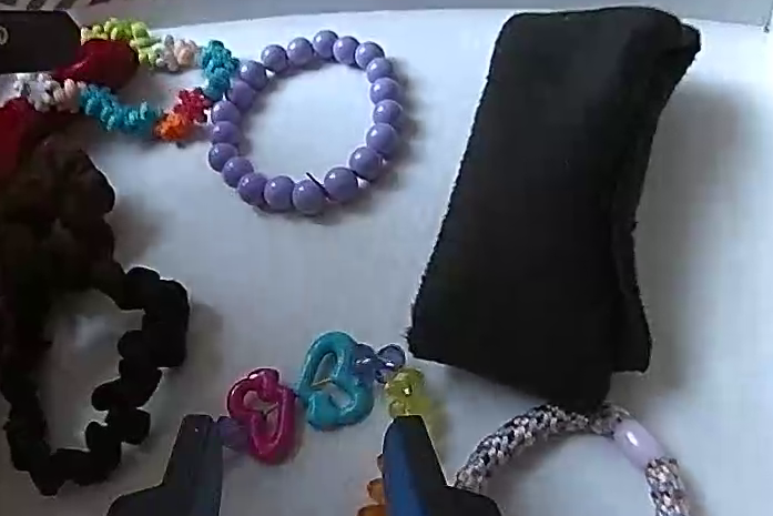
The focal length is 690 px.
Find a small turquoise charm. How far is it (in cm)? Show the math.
Location: (336, 396)
Endpoints: (317, 338), (348, 423)
Span in the image = sqrt((348 - 317)**2 + (423 - 338)**2) = 90 px
Actual span ~ 2.3 cm
Depth = focal length * actual span / span in the image = 690 * 2.3 / 90 = 17.6 cm
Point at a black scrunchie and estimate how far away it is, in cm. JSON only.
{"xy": [151, 346], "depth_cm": 17.6}
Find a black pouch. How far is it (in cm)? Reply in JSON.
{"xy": [527, 296], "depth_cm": 13.5}
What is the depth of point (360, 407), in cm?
15.9
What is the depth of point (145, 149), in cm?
23.2
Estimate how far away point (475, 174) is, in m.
0.151
